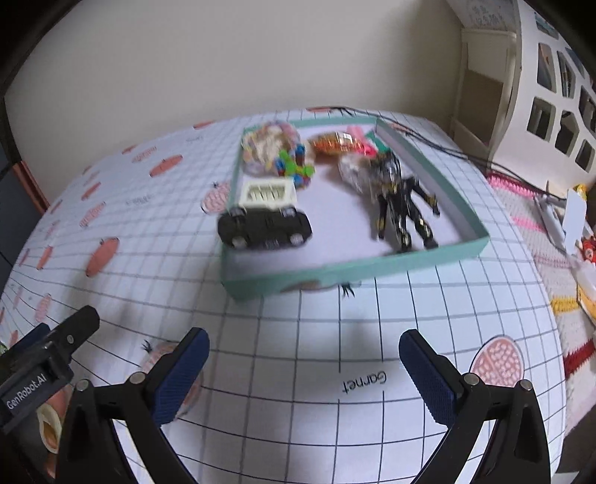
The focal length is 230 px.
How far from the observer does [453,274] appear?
172 millimetres

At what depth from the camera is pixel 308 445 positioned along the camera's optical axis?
4.31 inches

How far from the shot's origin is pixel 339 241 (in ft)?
0.656

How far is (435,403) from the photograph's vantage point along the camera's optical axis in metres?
0.064

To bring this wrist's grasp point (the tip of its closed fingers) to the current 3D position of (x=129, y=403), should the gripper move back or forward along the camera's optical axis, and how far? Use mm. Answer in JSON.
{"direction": "back", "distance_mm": 84}

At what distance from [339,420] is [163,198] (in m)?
0.339

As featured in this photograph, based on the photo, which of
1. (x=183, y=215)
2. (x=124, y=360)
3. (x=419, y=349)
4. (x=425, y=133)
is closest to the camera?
(x=419, y=349)

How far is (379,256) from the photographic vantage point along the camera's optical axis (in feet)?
0.615

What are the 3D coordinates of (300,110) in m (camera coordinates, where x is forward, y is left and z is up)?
(0.442, 0.004, 0.348)

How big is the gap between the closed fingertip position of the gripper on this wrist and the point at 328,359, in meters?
0.036

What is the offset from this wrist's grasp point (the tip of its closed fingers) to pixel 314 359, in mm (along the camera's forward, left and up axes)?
(15, -7, -29)

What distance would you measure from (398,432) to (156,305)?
8.63 inches

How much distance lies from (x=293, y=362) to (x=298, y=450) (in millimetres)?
62

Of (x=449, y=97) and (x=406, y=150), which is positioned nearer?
(x=406, y=150)

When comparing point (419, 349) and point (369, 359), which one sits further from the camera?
point (369, 359)

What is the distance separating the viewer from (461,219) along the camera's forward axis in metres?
0.192

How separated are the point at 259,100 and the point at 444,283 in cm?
56.3

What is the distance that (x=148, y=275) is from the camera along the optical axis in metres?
0.199

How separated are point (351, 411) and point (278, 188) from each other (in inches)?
7.68

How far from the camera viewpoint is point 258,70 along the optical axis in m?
0.401

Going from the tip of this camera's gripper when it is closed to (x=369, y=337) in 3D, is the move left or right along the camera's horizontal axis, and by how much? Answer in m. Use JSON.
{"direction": "right", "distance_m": 0.046}

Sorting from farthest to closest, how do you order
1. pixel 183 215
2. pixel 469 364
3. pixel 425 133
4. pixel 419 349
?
pixel 425 133 > pixel 183 215 > pixel 469 364 > pixel 419 349

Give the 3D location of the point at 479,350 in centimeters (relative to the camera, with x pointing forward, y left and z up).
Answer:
(12.9, -13.9, -6.9)

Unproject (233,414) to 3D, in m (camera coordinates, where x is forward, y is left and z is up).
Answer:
(0.123, 0.045, -0.102)

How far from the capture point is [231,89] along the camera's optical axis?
0.436m

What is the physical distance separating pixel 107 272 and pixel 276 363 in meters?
0.238

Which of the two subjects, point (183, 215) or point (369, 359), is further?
point (183, 215)
